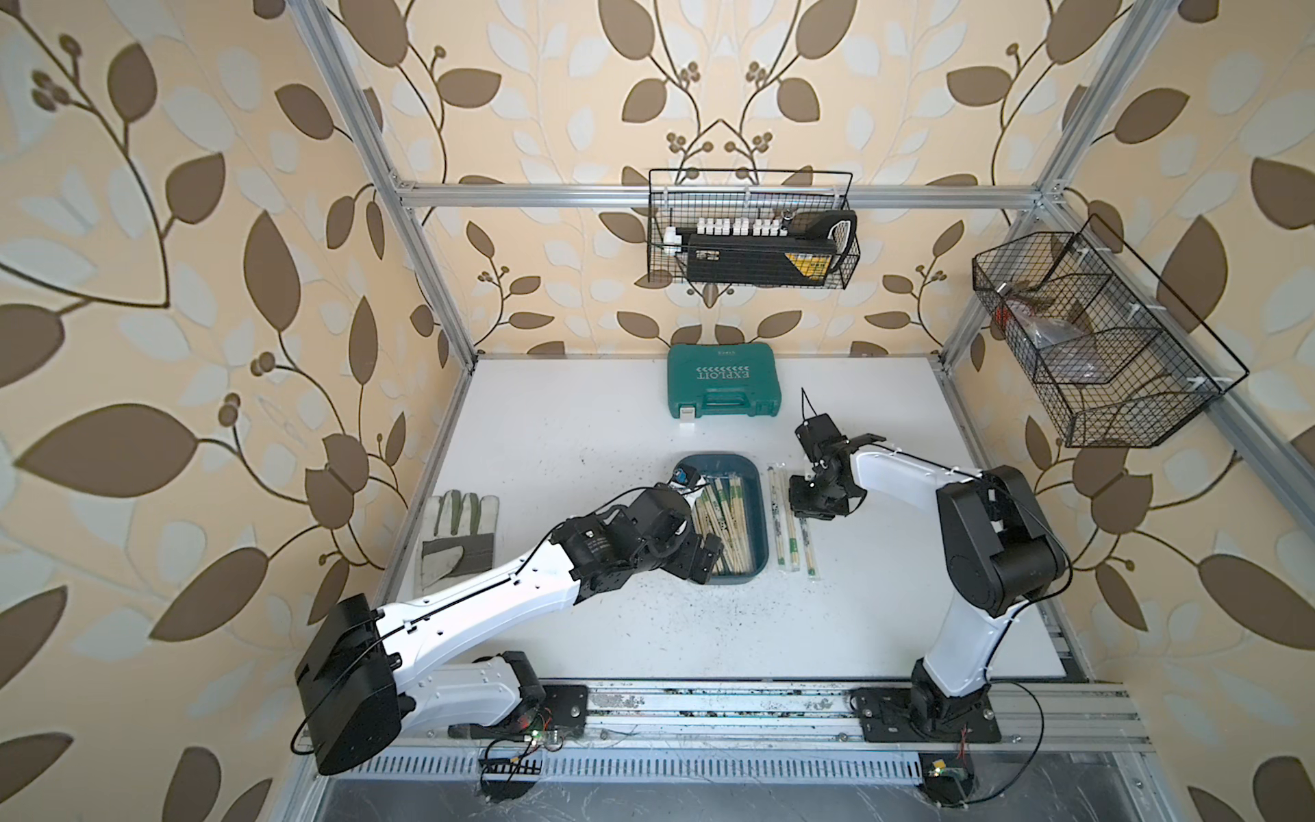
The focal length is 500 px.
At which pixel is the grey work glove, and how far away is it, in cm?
(457, 540), 93.4 cm
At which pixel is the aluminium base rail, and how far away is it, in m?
(666, 717), 0.766 m
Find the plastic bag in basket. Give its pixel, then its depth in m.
(1065, 350), 0.712 m
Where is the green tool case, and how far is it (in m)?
(705, 379), 1.117 m
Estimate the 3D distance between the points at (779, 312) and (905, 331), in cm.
31.2
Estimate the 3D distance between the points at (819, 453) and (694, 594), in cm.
32.8
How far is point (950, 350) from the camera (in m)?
1.220
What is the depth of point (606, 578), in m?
0.543
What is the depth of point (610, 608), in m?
0.864
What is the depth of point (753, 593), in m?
0.873
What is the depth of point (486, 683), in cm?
59.5
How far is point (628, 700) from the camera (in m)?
0.769
